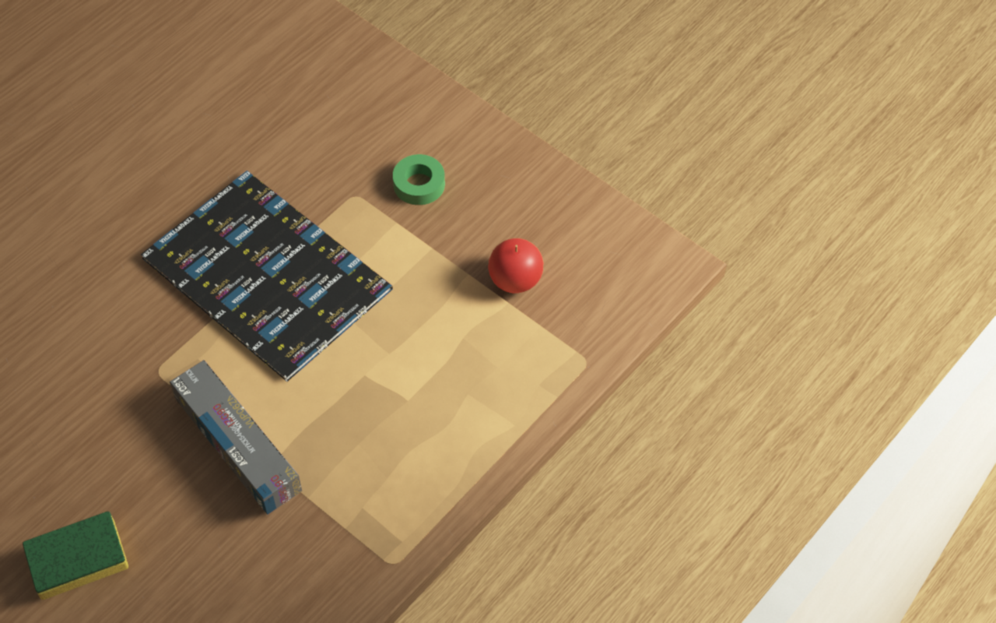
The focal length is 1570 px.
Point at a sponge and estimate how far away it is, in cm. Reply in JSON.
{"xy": [75, 555], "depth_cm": 157.6}
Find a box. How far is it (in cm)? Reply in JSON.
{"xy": [236, 437], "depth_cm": 163.3}
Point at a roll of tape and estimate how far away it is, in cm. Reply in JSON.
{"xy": [416, 167], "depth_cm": 185.9}
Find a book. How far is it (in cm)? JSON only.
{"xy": [267, 274], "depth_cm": 177.8}
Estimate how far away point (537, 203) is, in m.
1.847
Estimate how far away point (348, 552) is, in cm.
160.7
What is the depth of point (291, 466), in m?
1.616
